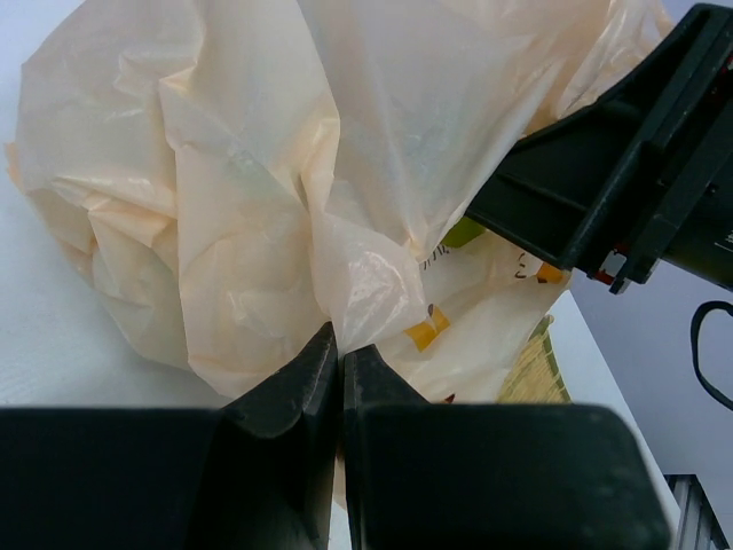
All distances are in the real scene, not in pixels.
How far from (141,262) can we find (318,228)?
0.08 meters

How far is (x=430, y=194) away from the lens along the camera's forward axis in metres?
0.15

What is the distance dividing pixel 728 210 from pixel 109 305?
0.796ft

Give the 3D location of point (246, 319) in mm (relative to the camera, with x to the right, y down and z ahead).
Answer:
(-39, 13, 151)

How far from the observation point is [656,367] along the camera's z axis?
0.53m

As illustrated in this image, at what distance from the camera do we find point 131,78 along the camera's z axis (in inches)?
5.77

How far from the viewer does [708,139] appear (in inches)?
6.19

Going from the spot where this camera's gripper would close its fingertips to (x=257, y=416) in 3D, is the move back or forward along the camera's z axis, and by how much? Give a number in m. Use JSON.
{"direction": "back", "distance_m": 0.076}

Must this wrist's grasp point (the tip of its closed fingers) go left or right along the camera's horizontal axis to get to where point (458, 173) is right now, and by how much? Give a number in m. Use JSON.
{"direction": "right", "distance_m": 0.040}

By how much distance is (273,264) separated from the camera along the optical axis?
0.494 feet

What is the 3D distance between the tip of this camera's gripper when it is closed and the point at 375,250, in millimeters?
35

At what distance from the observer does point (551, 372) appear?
392mm

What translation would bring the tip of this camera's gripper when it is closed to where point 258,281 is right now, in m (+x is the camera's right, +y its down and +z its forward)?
(-0.029, -0.017, 0.002)

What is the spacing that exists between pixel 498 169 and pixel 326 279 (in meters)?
0.11

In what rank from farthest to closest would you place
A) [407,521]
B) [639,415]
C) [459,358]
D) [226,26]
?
[639,415] → [459,358] → [226,26] → [407,521]

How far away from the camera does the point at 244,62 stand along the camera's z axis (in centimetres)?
14.1

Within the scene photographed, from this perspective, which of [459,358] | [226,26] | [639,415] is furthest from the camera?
[639,415]

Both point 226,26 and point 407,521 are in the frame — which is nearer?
point 407,521

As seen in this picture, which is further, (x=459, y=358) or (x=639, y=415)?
(x=639, y=415)

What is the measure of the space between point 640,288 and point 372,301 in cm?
50.0

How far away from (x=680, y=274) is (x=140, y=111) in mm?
537

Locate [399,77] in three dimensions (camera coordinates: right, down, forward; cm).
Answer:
(1.2, -6.8, 14.9)

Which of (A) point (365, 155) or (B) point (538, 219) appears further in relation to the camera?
(B) point (538, 219)

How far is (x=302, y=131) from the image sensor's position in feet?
0.47

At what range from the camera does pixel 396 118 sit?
14.9cm

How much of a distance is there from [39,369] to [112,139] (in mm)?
96

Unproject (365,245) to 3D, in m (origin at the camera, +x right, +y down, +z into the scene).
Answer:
(0.001, -0.010, 0.127)
